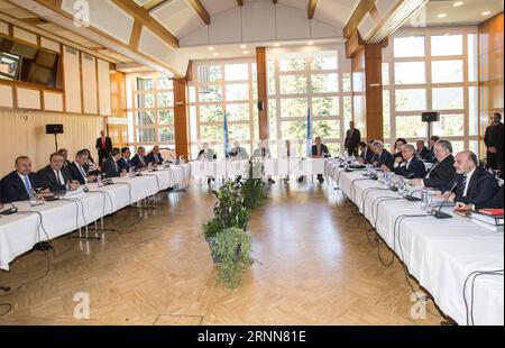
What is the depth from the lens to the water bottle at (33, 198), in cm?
416.4
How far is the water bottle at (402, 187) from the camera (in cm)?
399.2
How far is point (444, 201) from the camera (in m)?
2.879
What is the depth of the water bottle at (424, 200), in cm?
321.4
